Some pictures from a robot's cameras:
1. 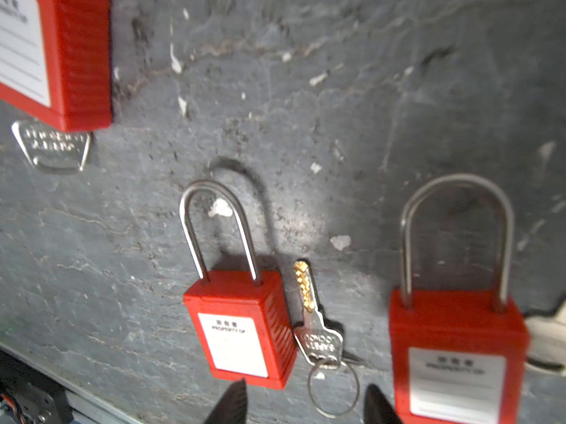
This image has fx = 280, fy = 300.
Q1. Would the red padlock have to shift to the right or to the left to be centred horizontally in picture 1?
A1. Left.

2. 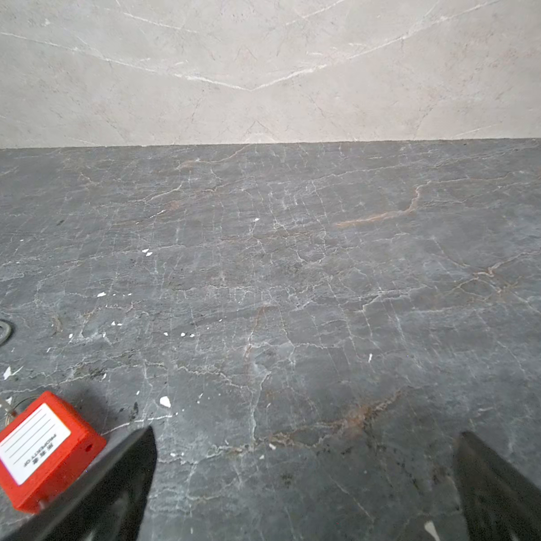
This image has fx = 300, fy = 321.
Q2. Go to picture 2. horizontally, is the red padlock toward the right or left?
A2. Left.

